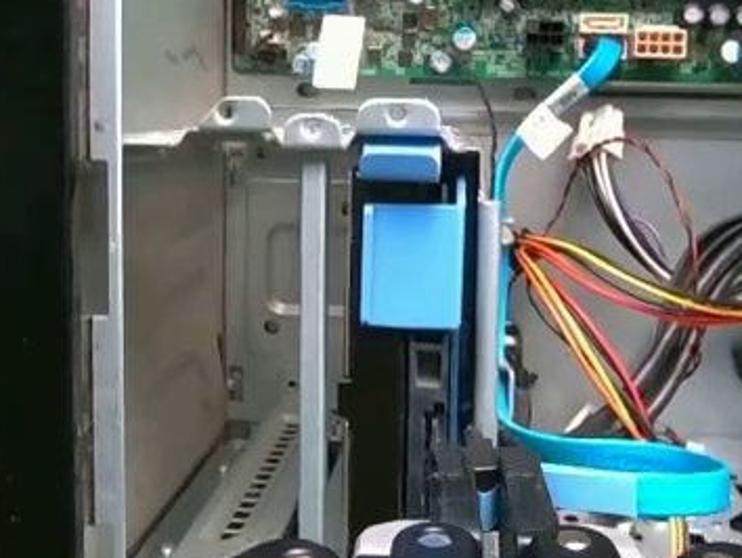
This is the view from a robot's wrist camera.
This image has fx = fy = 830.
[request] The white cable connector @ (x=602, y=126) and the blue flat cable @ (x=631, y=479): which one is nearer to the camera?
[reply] the blue flat cable
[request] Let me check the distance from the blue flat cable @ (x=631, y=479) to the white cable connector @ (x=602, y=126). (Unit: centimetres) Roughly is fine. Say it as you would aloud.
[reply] fifteen centimetres
